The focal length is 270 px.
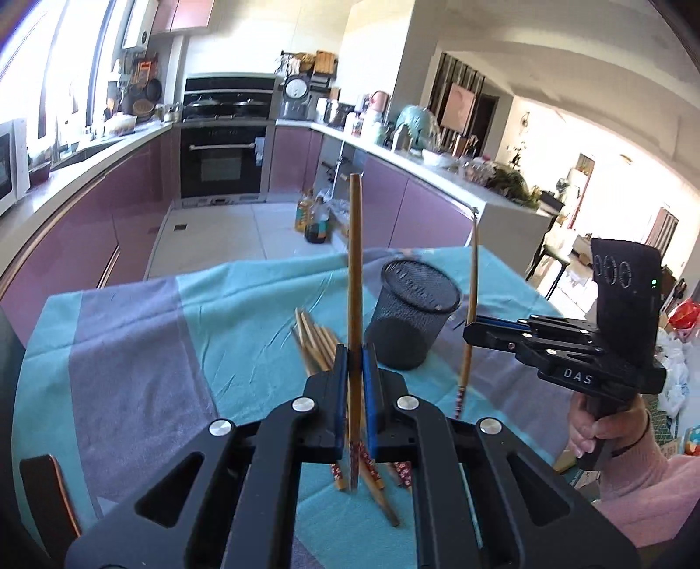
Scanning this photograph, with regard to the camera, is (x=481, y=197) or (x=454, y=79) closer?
(x=481, y=197)

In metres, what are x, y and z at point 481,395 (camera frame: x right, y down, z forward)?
(0.151, 0.131, 0.271)

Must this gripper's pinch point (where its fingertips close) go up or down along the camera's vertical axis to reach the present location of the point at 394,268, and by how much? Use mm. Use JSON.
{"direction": "up", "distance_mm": 50}

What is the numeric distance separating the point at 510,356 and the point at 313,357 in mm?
276

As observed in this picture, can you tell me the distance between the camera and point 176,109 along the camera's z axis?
163.0 centimetres

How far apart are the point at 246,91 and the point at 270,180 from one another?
918mm

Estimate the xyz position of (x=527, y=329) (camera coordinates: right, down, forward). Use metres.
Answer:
(0.133, 0.035, 0.172)

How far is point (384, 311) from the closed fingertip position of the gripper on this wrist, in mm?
139

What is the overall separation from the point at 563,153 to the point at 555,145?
0.277 m

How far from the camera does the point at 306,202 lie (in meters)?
1.854

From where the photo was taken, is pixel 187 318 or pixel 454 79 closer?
pixel 187 318

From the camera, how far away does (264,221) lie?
6.614 ft

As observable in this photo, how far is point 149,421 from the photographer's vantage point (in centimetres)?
16.2

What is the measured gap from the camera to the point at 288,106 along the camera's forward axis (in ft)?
6.278

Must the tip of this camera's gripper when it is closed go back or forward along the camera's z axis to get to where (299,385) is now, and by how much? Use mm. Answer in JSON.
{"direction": "forward", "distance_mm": 113}

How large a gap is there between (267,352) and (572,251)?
5155 millimetres

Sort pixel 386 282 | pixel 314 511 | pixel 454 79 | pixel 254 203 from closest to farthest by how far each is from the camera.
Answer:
pixel 314 511 < pixel 386 282 < pixel 254 203 < pixel 454 79

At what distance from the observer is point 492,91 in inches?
121.13

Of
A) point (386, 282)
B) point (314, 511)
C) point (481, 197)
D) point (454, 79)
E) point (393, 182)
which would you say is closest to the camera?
point (314, 511)

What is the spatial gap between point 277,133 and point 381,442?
235.1 centimetres

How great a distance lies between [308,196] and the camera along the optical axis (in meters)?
1.888

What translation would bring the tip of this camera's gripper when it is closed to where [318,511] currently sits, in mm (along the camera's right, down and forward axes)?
(-26, 139, 19)

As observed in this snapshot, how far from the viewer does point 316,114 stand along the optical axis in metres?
2.133

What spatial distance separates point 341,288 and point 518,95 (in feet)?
16.216

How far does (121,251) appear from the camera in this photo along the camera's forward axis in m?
0.812

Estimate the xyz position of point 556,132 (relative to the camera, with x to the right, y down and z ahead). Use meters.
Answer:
(4.073, -3.018, 3.593)

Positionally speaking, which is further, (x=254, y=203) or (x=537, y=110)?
(x=537, y=110)
